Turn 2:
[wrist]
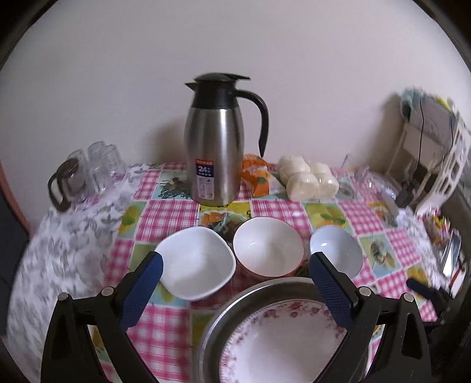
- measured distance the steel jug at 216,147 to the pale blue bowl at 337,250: 30.6 centimeters
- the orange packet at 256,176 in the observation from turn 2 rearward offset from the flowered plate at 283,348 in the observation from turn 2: 24.4 centimeters
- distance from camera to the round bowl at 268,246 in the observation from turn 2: 32.7 centimeters
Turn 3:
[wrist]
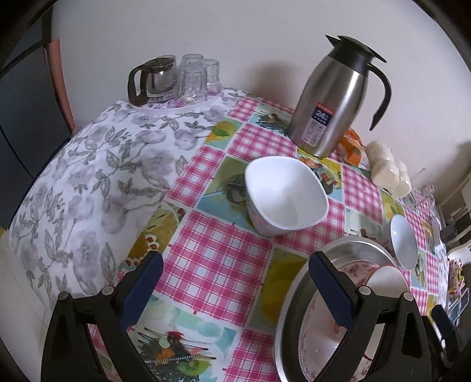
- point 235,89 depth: 47.8 centimeters
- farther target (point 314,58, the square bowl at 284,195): Point 314,58
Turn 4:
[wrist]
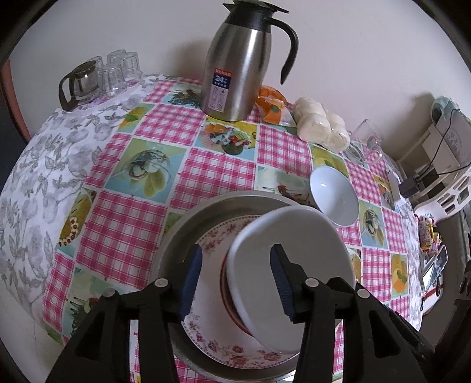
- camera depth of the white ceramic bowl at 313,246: 15.1 centimeters
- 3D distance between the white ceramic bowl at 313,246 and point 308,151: 28.9 centimeters
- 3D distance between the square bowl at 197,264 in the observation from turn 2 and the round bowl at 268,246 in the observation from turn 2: 13.3 centimeters
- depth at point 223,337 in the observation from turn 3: 16.9 centimeters
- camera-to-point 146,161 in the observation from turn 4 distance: 27.7 centimeters
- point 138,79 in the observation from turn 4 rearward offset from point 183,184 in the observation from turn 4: 10.4 centimeters
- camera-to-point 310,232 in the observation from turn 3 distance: 26.2 centimeters
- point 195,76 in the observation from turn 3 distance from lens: 33.4 centimeters
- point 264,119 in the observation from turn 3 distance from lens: 40.5 centimeters
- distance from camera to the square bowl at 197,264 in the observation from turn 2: 29.6 centimeters
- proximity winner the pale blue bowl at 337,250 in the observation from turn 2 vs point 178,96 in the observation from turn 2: The pale blue bowl at 337,250 in the observation from turn 2
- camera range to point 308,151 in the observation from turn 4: 37.6 centimeters
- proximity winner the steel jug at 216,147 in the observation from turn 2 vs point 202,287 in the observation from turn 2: Point 202,287 in the observation from turn 2
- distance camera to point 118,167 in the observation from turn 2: 44.3 centimeters
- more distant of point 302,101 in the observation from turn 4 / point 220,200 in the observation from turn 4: Point 302,101 in the observation from turn 4
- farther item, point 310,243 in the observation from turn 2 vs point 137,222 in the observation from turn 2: Point 137,222 in the observation from turn 2
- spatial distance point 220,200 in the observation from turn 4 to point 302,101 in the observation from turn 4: 36.8 centimeters
